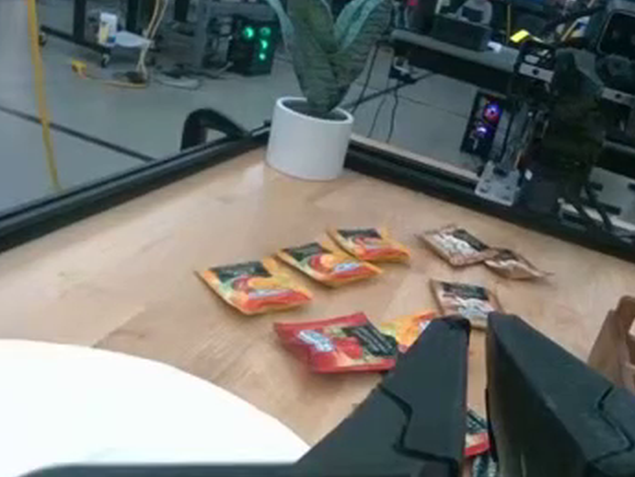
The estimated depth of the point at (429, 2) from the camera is 1219 millimetres.
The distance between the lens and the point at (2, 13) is 5116 millimetres.
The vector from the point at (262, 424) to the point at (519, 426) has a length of 269 millimetres.
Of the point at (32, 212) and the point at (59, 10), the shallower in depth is the point at (32, 212).
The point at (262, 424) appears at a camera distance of 334 millimetres.
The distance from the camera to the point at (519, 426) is 81 millimetres.
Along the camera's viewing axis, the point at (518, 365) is 80 millimetres out.
